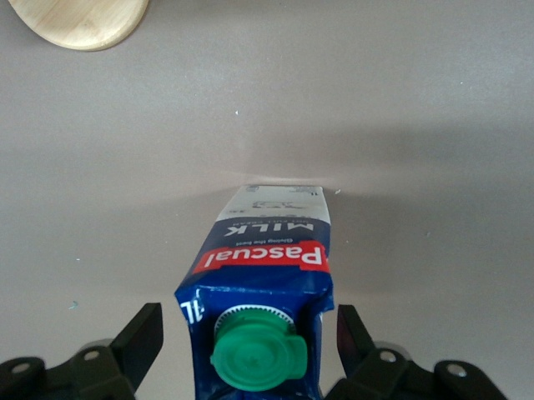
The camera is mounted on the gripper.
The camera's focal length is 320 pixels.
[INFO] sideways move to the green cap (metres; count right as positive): 0.007
